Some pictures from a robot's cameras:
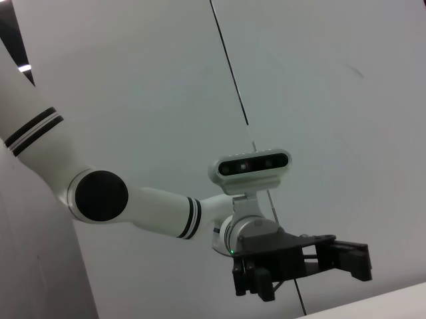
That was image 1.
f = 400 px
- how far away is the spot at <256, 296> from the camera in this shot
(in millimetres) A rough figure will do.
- 766mm
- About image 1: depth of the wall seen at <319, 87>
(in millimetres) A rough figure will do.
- 777mm
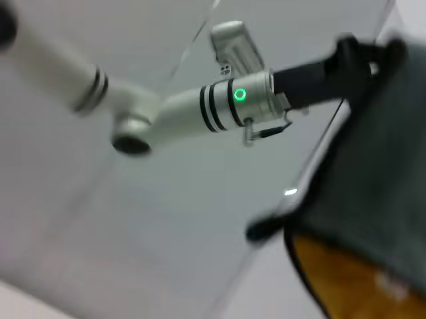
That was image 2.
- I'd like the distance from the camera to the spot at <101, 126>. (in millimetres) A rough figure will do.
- 744mm
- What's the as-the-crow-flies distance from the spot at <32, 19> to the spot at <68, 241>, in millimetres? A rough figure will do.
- 390mm
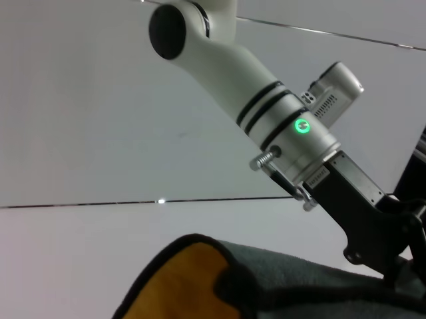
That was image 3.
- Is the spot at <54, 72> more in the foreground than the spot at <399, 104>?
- yes
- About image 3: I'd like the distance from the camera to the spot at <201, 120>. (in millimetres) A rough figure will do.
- 786mm
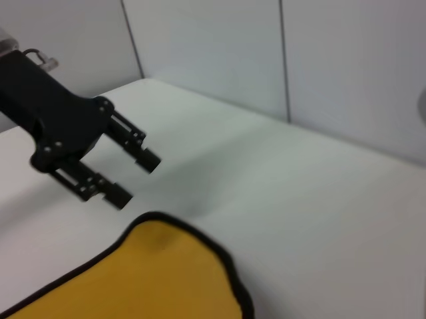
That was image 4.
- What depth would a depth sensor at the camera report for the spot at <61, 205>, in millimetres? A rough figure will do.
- 494mm
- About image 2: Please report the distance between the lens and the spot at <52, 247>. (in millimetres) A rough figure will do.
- 710mm
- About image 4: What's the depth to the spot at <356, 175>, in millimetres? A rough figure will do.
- 467mm
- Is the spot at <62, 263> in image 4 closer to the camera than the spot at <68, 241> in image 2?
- yes
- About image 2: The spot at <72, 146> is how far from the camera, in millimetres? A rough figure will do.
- 721mm
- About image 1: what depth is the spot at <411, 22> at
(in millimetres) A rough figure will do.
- 771mm
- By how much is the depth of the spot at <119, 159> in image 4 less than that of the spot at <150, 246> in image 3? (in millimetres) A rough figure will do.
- 188mm
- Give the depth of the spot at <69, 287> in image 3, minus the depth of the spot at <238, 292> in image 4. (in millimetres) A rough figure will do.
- 298mm
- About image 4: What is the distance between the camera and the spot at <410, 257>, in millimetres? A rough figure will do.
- 355mm
